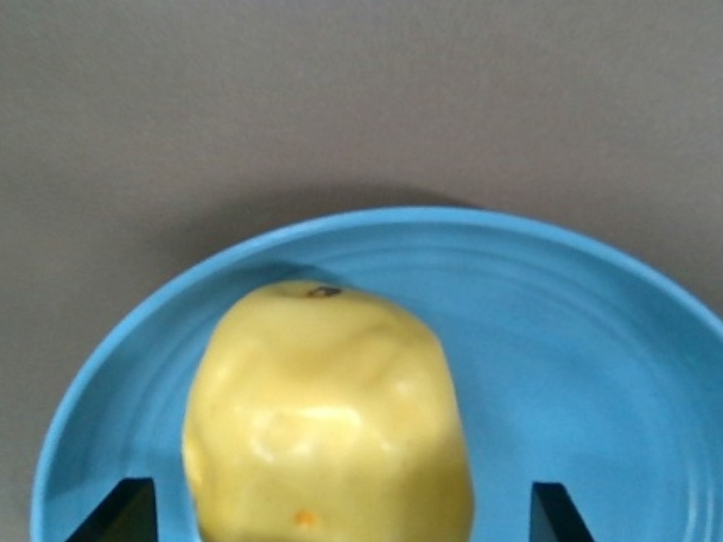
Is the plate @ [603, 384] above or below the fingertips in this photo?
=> Above.
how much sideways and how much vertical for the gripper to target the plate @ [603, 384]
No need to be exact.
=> 7 cm right; 3 cm up.
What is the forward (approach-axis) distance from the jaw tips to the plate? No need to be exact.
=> 1 cm.
